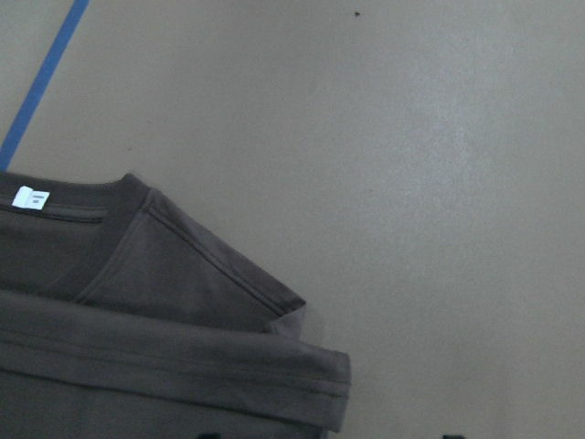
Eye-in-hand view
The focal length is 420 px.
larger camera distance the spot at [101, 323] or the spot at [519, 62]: The spot at [519, 62]
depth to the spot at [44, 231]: 246 mm
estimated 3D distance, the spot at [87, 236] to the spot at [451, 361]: 217 mm
